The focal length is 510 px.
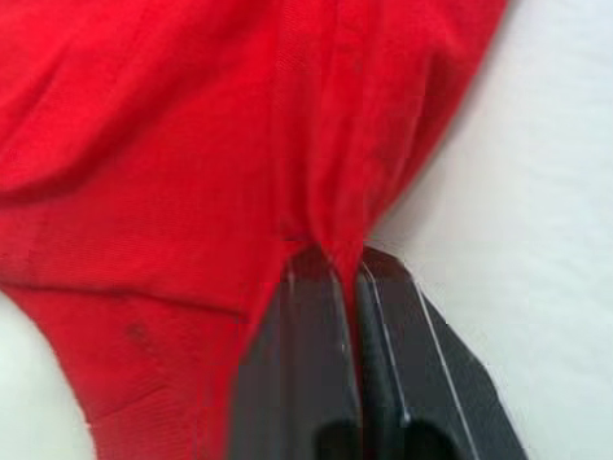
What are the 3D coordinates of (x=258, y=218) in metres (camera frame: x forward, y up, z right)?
(0.106, 0.002, -0.010)

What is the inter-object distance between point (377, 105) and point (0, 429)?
0.109 meters

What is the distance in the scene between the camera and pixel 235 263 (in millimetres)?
105

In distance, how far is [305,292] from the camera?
2.78 inches

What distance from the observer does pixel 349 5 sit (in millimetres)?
102

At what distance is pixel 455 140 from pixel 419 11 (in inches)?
1.00

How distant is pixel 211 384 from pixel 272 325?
41mm

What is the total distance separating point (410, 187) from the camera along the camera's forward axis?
98 millimetres

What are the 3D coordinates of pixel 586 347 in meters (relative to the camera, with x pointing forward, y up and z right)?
(0.085, -0.019, 0.046)

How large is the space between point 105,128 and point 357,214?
0.072 m

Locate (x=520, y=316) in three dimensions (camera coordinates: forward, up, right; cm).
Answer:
(8.9, -1.5, 3.7)

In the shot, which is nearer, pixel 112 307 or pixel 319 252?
pixel 319 252

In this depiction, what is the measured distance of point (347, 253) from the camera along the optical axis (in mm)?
80

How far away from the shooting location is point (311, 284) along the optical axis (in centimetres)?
7.2

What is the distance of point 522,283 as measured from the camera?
0.300ft

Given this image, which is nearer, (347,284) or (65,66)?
(347,284)

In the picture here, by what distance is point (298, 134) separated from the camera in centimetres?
10.0

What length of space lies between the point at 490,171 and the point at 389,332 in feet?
0.154

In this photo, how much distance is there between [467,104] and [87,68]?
97 millimetres

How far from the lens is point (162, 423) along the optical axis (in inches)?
3.91
